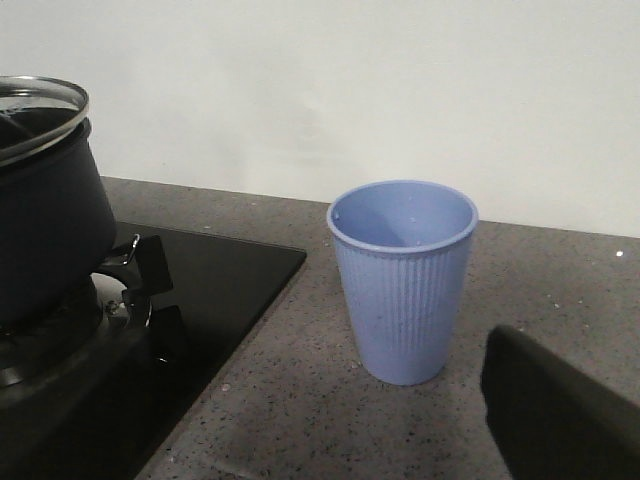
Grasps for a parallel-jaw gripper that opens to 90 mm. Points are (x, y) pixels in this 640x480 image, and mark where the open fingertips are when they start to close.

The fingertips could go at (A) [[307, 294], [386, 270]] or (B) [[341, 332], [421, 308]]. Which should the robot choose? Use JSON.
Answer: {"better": "A", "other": "finger_hits_object"}

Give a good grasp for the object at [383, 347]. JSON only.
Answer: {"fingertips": [[323, 254], [481, 255]]}

